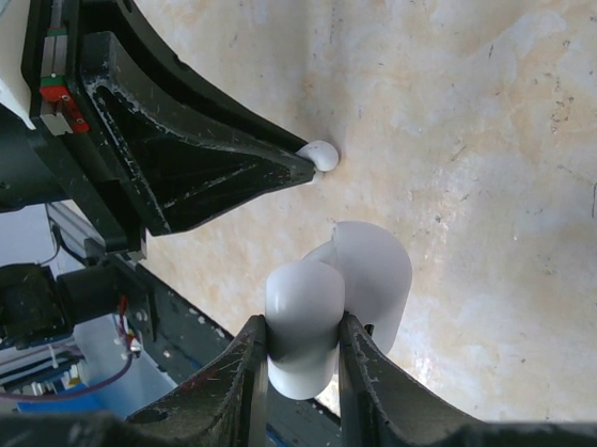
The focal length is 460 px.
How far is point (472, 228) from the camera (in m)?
0.201
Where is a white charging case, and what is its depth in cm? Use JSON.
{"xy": [342, 288], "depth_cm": 13.1}
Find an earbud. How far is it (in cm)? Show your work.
Position in the image: (323, 156)
Endpoints: (307, 143), (335, 167)
Apparent size = sqrt((335 - 307)**2 + (167 - 143)**2) = 37 px
Actual size ~ 1.9 cm
Distance = focal length * actual size / apparent size = 460 * 1.9 / 37 = 23.6 cm
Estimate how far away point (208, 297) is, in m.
0.412
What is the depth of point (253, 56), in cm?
27.8
